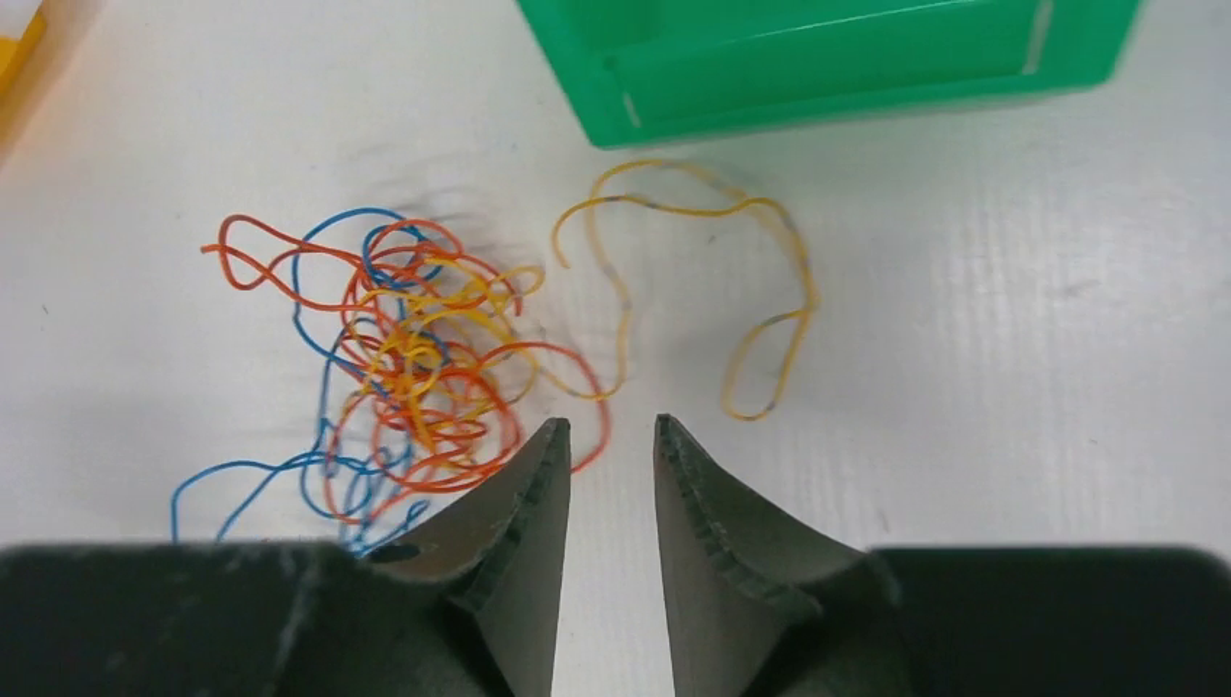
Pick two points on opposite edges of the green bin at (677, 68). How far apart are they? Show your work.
Actual size ≈ 12.2 cm
Opposite edges: (556, 74), (1111, 74)
Size in pixels = 1111 − 556 = 555 px
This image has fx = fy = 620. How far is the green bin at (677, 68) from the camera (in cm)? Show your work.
Depth = focal length × actual size / size in pixels = 620 × 12.2 / 555 = 13.6 cm
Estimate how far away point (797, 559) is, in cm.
6.6
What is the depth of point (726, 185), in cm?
19.2
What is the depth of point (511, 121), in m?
0.217
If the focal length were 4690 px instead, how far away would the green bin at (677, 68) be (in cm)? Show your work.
Depth = focal length × actual size / size in pixels = 4690 × 12.2 / 555 = 103.1 cm
